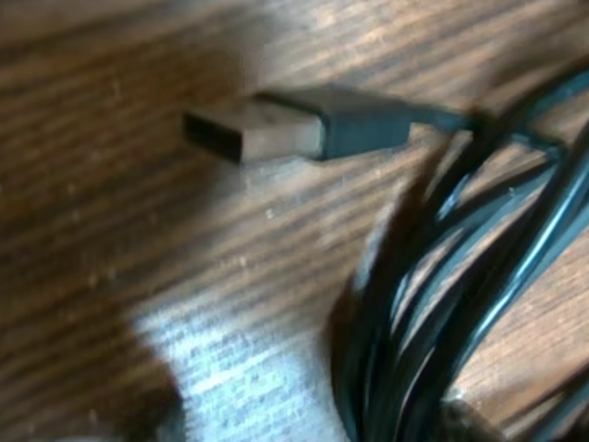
The z-distance from the camera to the USB plug at (x=283, y=124) is 6.0 cm.
From the lens, the point at (x=359, y=10) is about 8.2 cm away.
The point at (x=157, y=304) appears at a camera distance of 8.8 cm.
The point at (x=495, y=411) is at a depth of 13.1 cm.
Of the point at (x=183, y=4) and the point at (x=353, y=408), the more distant from the viewpoint is the point at (x=353, y=408).
